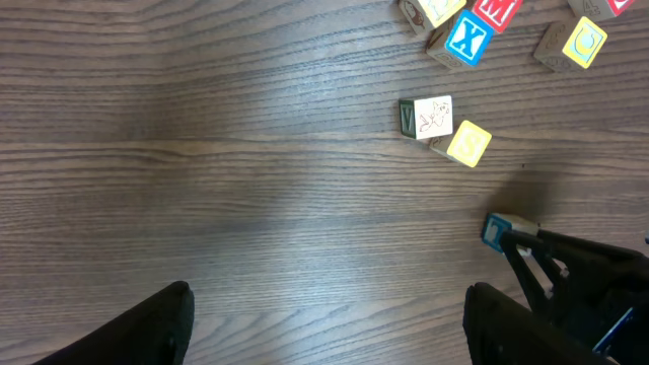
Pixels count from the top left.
From the wrist camera view, how far is the yellow-faced block at [586, 40] from the fingertips (mm)? Number only.
296
